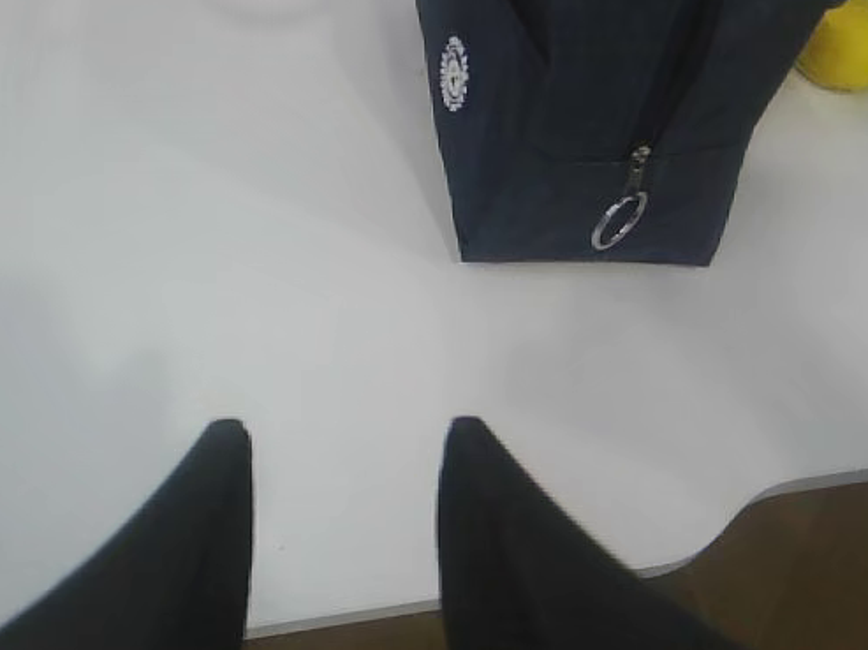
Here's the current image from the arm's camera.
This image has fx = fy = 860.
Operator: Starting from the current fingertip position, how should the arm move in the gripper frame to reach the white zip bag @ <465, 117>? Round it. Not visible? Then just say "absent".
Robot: absent
